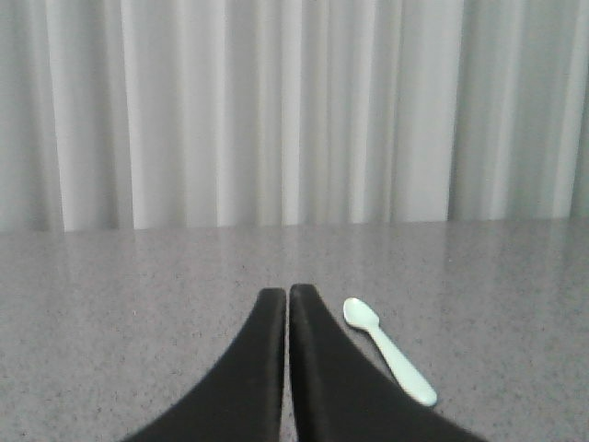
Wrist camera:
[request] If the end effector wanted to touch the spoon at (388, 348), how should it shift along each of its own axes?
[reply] right 94 mm, down 194 mm and forward 220 mm
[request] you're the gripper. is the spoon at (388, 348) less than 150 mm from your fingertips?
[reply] no
